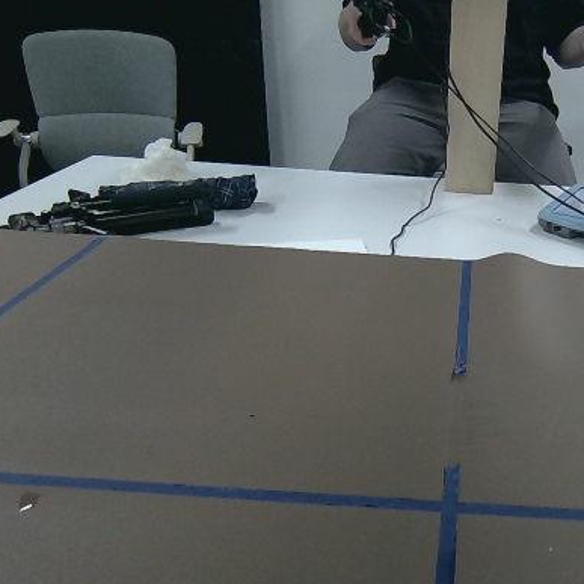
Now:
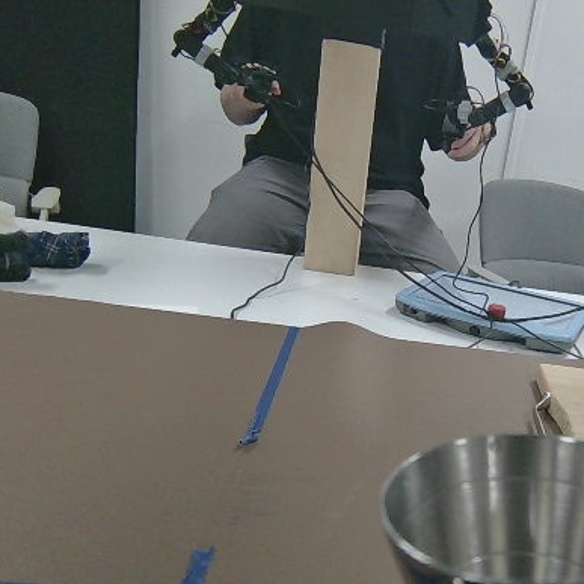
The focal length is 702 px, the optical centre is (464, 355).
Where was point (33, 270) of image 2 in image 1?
[216, 214]
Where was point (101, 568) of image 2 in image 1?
[381, 481]
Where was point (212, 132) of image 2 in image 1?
[332, 51]
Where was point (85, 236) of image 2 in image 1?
[252, 178]
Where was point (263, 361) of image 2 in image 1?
[450, 296]
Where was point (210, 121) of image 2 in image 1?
[329, 41]
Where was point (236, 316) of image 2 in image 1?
[397, 246]
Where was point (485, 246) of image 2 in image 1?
out of view
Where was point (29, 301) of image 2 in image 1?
[243, 251]
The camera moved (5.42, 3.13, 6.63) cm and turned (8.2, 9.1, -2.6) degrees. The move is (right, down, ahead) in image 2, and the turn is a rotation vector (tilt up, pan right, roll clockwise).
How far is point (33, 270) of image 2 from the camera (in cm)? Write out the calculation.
In image 1: (216, 214)
Lens distortion: small
With the camera's turn undone = (216, 214) rotated by (-8.2, -9.1, 2.6) degrees = (93, 296)
Parallax in x = 93 - 33 = 60 px
Pixels from centre = 93 - 464 = -371 px
Depth = (focal length * move right - pixels from centre * move ahead) / parallax = (702 * 5.42 - (-371) * 6.63) / 60 = (3804.84 - (-2459.73)) / 60 = 6264.57 / 60 = 104.4 cm
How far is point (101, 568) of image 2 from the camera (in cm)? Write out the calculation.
In image 1: (381, 481)
Lens distortion: small
With the camera's turn undone = (381, 481) rotated by (-8.2, -9.1, 2.6) degrees = (251, 588)
Parallax in x = 251 - 101 = 150 px
Pixels from centre = 251 - 464 = -213 px
Depth = (focal length * move right - pixels from centre * move ahead) / parallax = (702 * 5.42 - (-213) * 6.63) / 150 = (3804.84 - (-1412.19)) / 150 = 5217.03 / 150 = 34.8 cm
